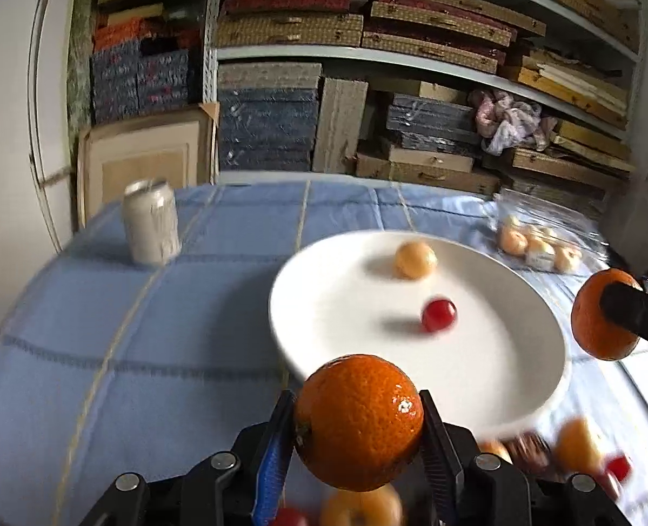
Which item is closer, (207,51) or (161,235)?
(161,235)

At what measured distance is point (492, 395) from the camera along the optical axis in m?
0.213

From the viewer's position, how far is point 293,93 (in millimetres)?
1156

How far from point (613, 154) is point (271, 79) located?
1.532 m

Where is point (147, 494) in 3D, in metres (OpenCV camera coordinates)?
(-0.047, 0.056, 0.060)

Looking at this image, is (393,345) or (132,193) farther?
(132,193)

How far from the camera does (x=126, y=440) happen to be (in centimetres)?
17.5

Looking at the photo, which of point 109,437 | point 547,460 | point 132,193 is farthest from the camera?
point 132,193

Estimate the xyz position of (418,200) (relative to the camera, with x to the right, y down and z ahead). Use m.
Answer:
(0.157, -0.109, 0.541)

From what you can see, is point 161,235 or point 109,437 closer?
point 109,437

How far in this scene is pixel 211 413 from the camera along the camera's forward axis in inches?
7.94

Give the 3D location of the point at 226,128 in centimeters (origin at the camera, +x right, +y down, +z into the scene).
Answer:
(-39.3, -54.1, 121.2)

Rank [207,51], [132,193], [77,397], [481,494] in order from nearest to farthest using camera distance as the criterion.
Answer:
[481,494]
[77,397]
[132,193]
[207,51]

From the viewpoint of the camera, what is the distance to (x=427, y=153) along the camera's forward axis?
1.228m

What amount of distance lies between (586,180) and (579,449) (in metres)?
1.470

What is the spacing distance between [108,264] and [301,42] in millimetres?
1056

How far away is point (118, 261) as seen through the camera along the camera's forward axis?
1.168ft

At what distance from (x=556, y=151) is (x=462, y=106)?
0.438 m

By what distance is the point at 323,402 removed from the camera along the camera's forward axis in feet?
0.297

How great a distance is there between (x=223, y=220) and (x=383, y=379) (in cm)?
40.7

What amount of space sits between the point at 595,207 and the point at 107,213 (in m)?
1.835

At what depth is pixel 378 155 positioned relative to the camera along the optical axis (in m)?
1.307

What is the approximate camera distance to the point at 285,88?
1.147 meters
